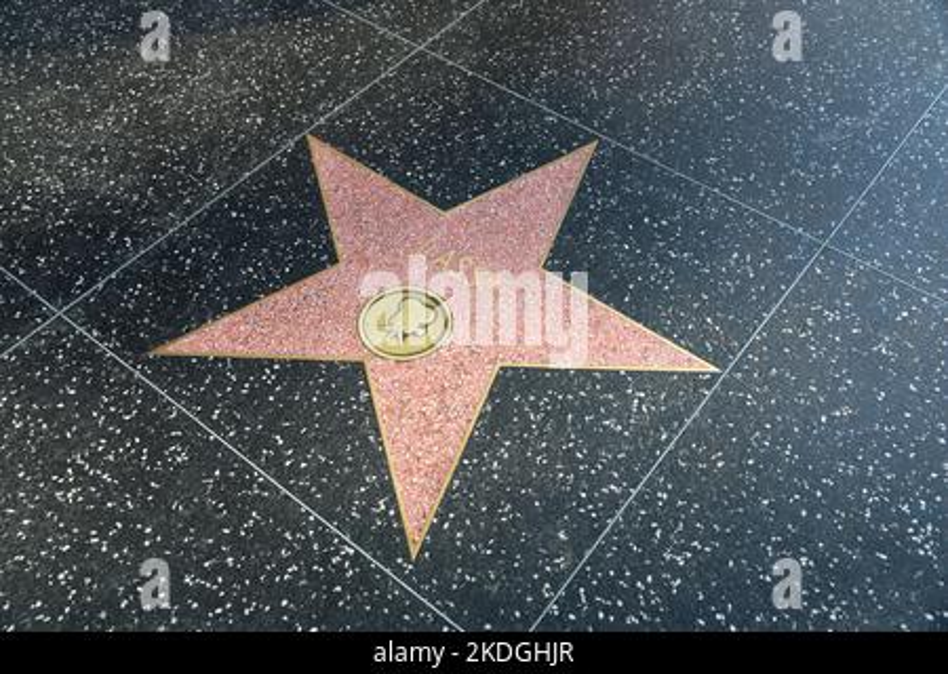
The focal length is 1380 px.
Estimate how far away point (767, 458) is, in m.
2.011
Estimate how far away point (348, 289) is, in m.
2.189
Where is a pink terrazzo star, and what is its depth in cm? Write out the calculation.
Location: (464, 361)
Opposite edges: (156, 352), (708, 365)
Size in pixels = sqrt((708 - 156)**2 + (365 - 352)**2) = 552 px
Real size ~ 86.1 cm
Distance from the camera = focal length * real size / size in pixels = 1380 * 86.1 / 552 = 215.2 cm
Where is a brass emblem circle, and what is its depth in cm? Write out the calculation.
Location: (405, 323)
Opposite edges: (359, 329), (451, 319)
Size in pixels = sqrt((451 - 359)**2 + (329 - 319)**2) = 93 px
Real size ~ 14.5 cm
Distance from the camera = focal length * real size / size in pixels = 1380 * 14.5 / 93 = 215.2 cm
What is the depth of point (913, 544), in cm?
193.0
